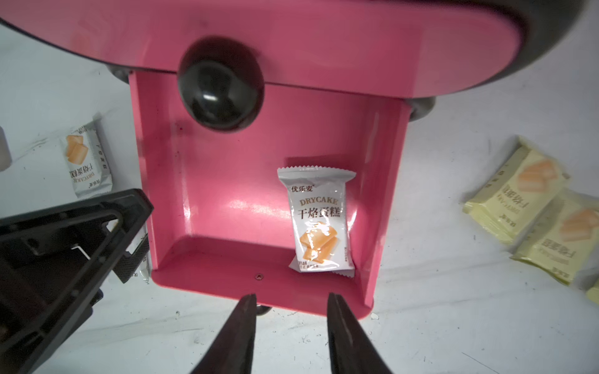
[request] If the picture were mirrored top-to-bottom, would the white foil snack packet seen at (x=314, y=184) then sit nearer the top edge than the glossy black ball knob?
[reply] Yes
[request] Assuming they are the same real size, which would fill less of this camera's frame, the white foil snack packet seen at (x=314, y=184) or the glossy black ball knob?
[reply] The white foil snack packet
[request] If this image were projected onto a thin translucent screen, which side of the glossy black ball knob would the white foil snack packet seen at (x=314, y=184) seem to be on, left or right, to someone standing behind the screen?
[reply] Left
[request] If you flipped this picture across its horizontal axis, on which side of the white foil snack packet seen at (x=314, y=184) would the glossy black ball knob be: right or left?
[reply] Left
